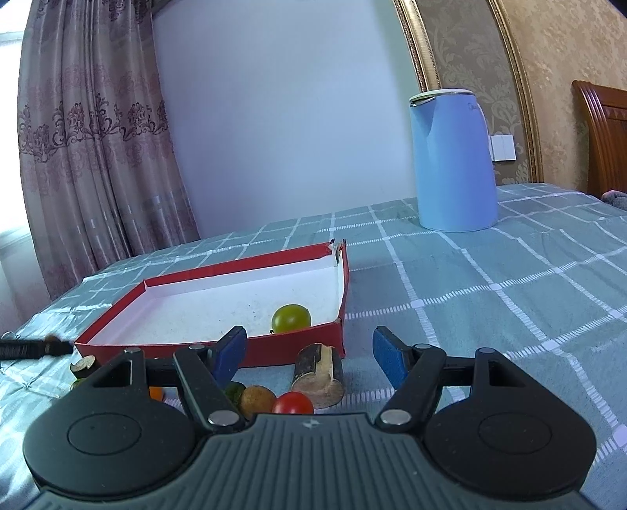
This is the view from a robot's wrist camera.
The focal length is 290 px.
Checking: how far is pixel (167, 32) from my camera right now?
109.5 centimeters.
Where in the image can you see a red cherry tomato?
(293, 403)
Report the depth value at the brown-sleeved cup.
This photo doesn't show any brown-sleeved cup.
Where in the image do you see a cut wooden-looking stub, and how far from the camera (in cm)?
(318, 370), 17.5 centimeters
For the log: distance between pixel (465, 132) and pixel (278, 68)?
98.2 centimeters.
